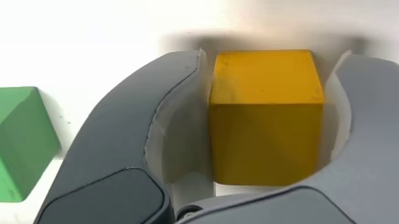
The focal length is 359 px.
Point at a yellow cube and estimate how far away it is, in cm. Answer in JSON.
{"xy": [265, 116], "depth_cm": 11.7}
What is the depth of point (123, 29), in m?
0.155
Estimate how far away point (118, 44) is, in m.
0.159
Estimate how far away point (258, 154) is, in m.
0.124
